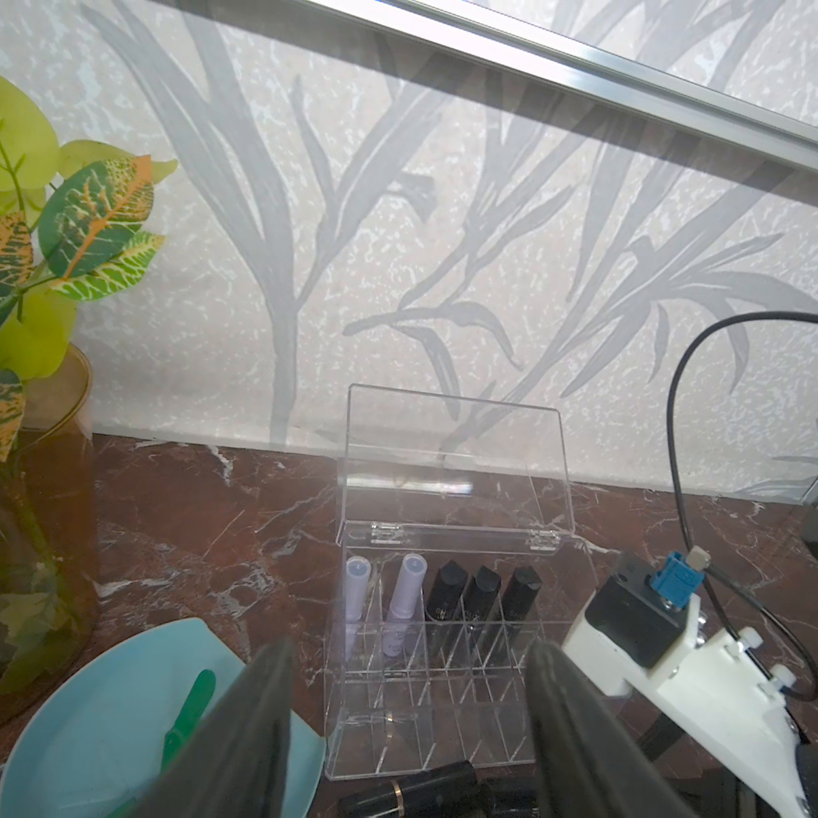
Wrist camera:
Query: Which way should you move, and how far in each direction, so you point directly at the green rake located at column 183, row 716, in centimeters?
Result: left: 13.0, down: 18.3
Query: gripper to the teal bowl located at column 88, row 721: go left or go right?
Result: left
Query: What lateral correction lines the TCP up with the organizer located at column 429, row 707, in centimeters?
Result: right: 1.5
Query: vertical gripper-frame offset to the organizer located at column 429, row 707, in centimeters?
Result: down: 22.0
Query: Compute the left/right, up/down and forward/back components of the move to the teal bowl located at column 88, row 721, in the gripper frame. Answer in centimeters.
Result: left: 18.0, down: 17.7, forward: 9.3
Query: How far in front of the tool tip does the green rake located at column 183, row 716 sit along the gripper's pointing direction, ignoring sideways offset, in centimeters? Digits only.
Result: 10.0
